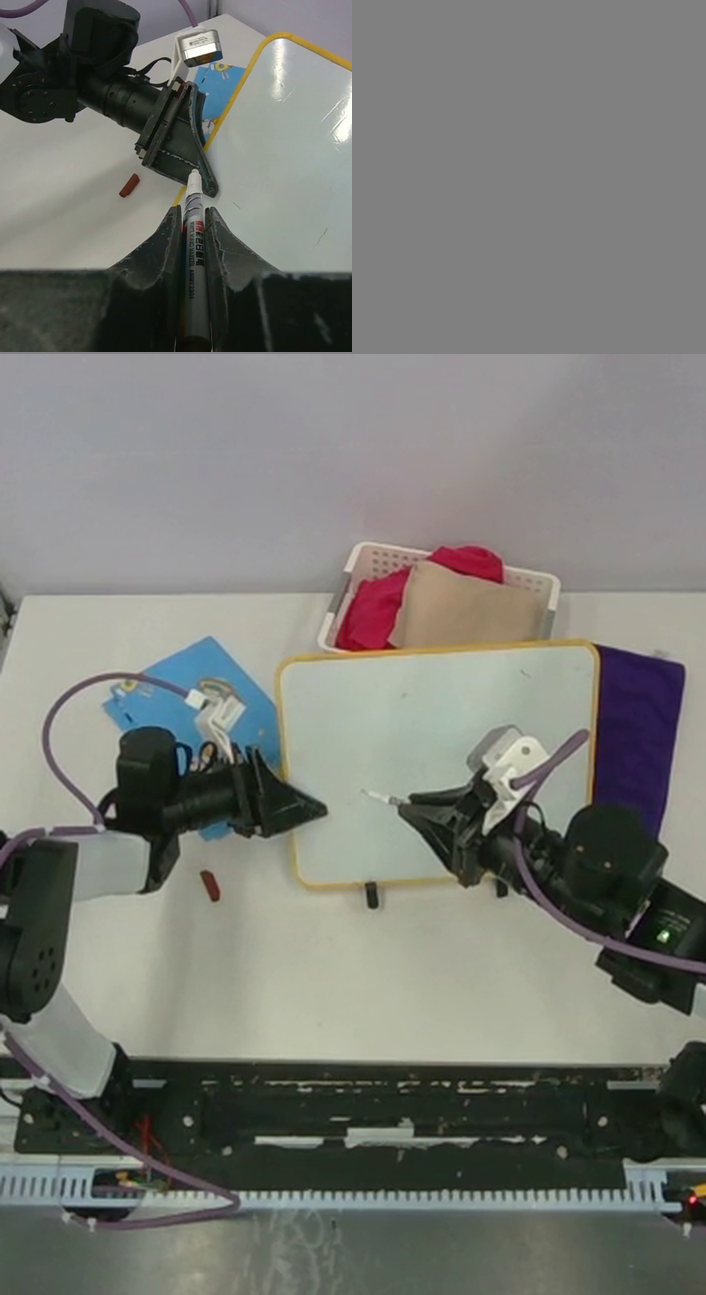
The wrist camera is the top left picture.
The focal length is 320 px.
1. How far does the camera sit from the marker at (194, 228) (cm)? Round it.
Roughly 13 cm.
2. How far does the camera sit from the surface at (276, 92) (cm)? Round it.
Roughly 30 cm.
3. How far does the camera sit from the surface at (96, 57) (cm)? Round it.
Roughly 33 cm.
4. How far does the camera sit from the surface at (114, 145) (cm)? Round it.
Roughly 56 cm.
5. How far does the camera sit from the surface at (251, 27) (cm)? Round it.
Roughly 79 cm.
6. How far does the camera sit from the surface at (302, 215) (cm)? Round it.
Roughly 29 cm.
